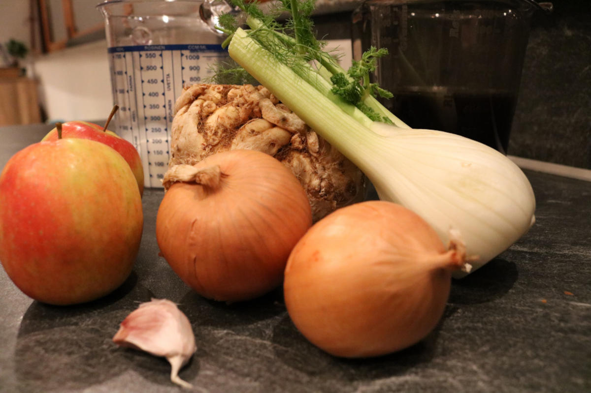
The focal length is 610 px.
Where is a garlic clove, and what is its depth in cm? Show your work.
Position in the image: (160, 334)
Endpoints: (132, 313), (189, 357)
Size in pixels = √((189 − 132)² + (357 − 313)²) = 72 px
Actual size ≈ 3.1 cm
Depth = focal length × actual size / size in pixels = 610 × 3.1 / 72 = 26.3 cm
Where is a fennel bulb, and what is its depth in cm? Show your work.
Position in the image: (410, 163)
Endpoints: (228, 49), (526, 231)
Size in pixels = √((526 − 228)² + (231 − 49)²) = 349 px
Actual size ≈ 17.0 cm
Depth = focal length × actual size / size in pixels = 610 × 17.0 / 349 = 29.7 cm
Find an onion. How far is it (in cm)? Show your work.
Position in the image: (369, 280)
Endpoints: (287, 309), (463, 247)
Size in pixels = √((463 − 287)² + (309 − 247)²) = 187 px
Actual size ≈ 7.4 cm
Depth = focal length × actual size / size in pixels = 610 × 7.4 / 187 = 24.1 cm
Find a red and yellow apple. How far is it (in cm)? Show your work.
Position in the image: (105, 139)
Endpoints: (64, 123), (143, 167)
Size in pixels = √((143 − 64)² + (167 − 123)²) = 90 px
Actual size ≈ 5.6 cm
Depth = focal length × actual size / size in pixels = 610 × 5.6 / 90 = 38.0 cm
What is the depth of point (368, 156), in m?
0.320
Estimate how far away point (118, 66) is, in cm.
46.3
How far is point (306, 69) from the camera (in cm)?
35.2
